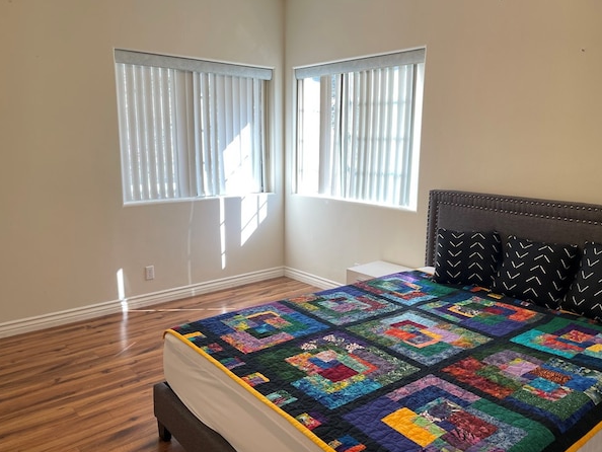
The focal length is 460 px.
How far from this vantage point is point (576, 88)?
110 inches

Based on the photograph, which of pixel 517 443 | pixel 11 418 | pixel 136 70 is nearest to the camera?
pixel 517 443

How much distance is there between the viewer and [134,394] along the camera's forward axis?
2768 millimetres

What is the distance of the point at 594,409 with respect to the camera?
5.65 ft

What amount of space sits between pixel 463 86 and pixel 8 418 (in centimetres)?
359

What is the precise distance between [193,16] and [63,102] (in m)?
1.40

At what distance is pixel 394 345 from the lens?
217cm

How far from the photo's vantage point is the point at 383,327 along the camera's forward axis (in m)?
2.38

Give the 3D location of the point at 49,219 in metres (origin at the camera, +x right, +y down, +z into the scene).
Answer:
(-1.99, -0.05, 3.64)

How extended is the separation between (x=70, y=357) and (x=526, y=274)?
3079 mm

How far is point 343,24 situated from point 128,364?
3.37 m

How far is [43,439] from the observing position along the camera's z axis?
7.74 feet

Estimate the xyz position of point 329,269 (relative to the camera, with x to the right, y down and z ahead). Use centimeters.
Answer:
(30, 44, 470)

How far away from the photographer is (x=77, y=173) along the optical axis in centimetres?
372

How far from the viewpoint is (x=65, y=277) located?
3762mm

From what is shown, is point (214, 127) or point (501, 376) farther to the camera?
point (214, 127)

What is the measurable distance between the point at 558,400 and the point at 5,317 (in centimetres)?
369

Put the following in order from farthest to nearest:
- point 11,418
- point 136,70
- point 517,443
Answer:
point 136,70 > point 11,418 > point 517,443

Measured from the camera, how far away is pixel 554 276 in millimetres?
2698

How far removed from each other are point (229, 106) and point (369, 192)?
1.64m

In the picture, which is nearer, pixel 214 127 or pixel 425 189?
pixel 425 189

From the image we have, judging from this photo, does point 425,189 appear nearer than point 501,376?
No

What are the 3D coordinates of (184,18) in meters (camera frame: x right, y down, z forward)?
(-1.04, -1.85, 4.10)
